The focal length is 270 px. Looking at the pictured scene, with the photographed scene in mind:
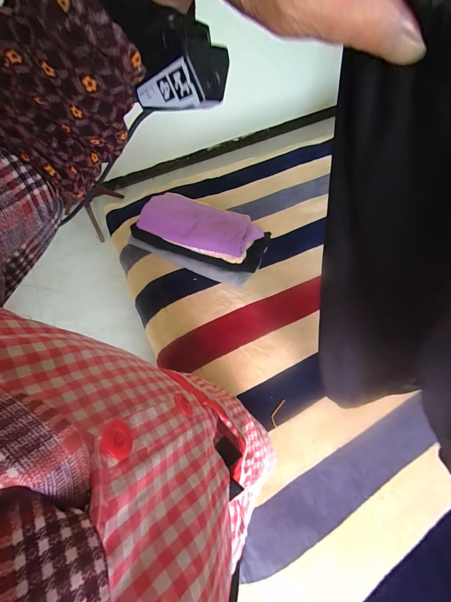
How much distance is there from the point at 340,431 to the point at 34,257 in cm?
80.6

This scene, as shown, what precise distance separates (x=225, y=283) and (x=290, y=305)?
0.775 feet

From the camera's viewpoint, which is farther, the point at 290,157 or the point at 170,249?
the point at 290,157

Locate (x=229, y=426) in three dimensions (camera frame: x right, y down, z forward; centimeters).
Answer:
(0.5, 17.5, 39.3)

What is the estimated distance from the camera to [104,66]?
158 millimetres

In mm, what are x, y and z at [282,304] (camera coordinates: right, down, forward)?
(195, 11, 953)

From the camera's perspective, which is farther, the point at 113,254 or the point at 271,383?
the point at 113,254

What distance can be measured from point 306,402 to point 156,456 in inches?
27.23

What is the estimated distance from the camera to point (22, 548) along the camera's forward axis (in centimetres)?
11.8

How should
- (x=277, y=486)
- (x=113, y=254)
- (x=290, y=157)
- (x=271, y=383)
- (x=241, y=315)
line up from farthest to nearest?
1. (x=113, y=254)
2. (x=290, y=157)
3. (x=241, y=315)
4. (x=271, y=383)
5. (x=277, y=486)

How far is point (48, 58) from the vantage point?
6.40 inches

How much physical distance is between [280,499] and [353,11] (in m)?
0.85

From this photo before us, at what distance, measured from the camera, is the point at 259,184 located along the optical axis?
3.967 ft

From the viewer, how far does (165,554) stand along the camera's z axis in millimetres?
172

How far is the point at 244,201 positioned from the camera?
1.19 metres

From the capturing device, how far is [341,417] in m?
0.78

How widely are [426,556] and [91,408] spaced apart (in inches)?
33.62

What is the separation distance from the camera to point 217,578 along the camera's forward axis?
7.77 inches

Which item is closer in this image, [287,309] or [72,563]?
[72,563]

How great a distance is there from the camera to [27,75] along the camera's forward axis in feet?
0.58

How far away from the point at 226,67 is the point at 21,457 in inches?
9.32

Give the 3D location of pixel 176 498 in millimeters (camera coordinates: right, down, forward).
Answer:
(-36, 141, 203)

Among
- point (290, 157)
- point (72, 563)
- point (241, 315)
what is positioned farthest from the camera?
point (290, 157)
